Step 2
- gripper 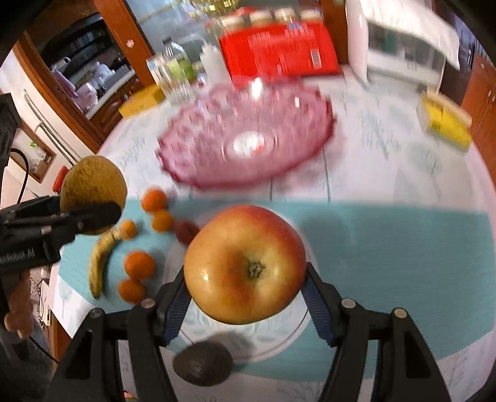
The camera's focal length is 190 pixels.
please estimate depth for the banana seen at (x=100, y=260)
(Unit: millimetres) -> Somewhere near 255 mm.
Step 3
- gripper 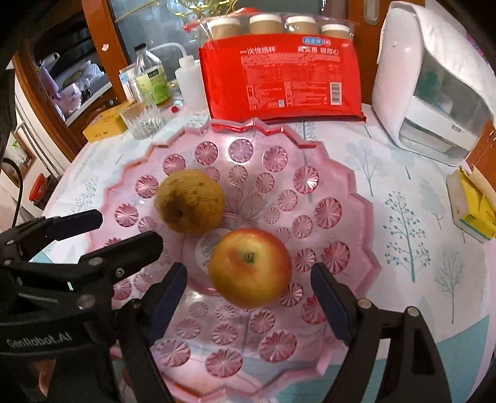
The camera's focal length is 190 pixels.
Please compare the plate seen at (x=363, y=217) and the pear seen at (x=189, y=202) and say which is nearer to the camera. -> That would be the plate.
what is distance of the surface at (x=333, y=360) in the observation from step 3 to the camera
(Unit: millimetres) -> About 129 mm.
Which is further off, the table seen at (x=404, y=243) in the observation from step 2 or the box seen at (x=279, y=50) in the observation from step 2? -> The farther one is the box.
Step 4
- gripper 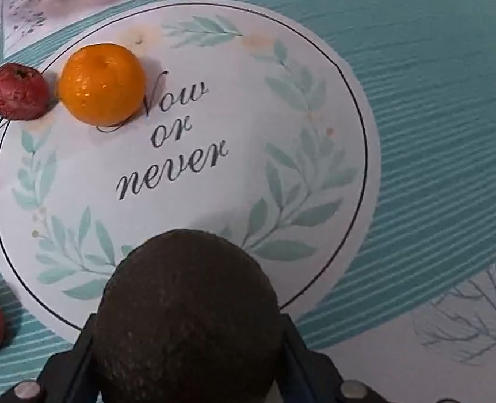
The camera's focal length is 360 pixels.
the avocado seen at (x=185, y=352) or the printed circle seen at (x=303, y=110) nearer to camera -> The avocado is nearer the lens.
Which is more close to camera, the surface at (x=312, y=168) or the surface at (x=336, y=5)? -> It looks like the surface at (x=312, y=168) is nearer.
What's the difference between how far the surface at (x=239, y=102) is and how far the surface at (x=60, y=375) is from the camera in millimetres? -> By about 93 mm.
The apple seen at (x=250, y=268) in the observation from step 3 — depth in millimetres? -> That's 128 mm.
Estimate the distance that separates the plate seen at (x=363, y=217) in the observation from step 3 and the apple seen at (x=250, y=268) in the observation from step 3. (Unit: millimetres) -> Roughly 98 mm in a straight line.
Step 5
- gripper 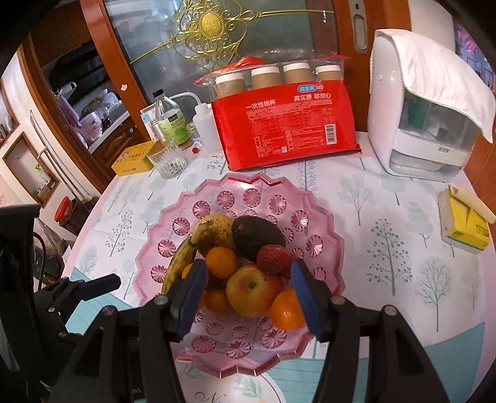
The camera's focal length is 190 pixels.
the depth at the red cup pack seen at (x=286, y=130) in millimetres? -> Approximately 323 mm.
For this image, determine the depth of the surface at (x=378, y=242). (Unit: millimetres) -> Close to 245 mm.
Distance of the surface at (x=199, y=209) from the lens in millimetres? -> Somewhere near 301 mm.
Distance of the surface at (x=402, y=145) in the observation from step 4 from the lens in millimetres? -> Maybe 155 mm.
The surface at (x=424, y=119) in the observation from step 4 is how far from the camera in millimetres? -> Around 160 mm.
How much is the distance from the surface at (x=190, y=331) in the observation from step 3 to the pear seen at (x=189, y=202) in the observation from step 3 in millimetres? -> Estimated: 118 mm.
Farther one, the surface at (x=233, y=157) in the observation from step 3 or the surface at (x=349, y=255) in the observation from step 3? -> Probably the surface at (x=233, y=157) in the observation from step 3.
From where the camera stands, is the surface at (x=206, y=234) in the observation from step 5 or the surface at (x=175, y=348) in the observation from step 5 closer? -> Pretty sure it's the surface at (x=175, y=348) in the observation from step 5.
